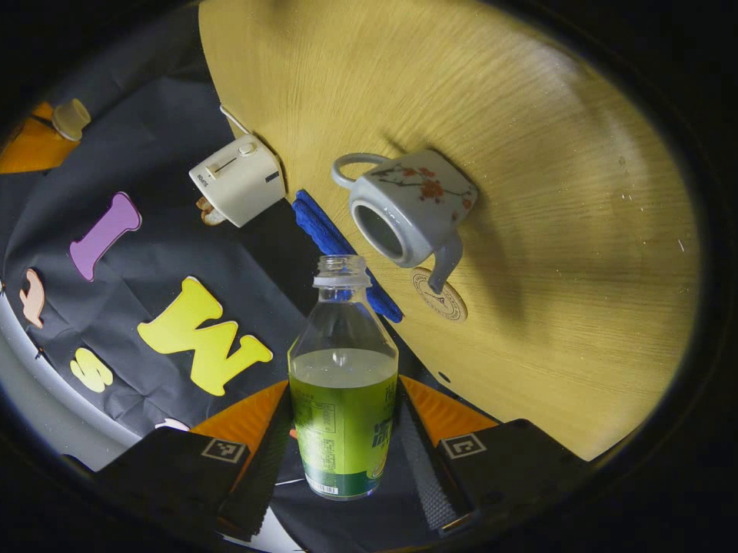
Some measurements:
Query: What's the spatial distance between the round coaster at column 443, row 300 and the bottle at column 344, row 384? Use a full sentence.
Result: The bottle at column 344, row 384 lies at a distance from the round coaster at column 443, row 300 of about 0.210 m.
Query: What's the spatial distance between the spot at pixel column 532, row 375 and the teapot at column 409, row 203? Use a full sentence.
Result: The teapot at column 409, row 203 lies at a distance from the spot at pixel column 532, row 375 of about 0.254 m.
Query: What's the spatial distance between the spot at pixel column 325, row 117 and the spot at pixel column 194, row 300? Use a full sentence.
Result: The spot at pixel column 194, row 300 lies at a distance from the spot at pixel column 325, row 117 of about 0.569 m.
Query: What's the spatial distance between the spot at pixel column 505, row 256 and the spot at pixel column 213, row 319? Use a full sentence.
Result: The spot at pixel column 213, row 319 lies at a distance from the spot at pixel column 505, row 256 of about 0.637 m.
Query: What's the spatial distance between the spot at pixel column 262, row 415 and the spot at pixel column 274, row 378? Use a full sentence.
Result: The spot at pixel column 274, row 378 lies at a distance from the spot at pixel column 262, row 415 of about 0.624 m.
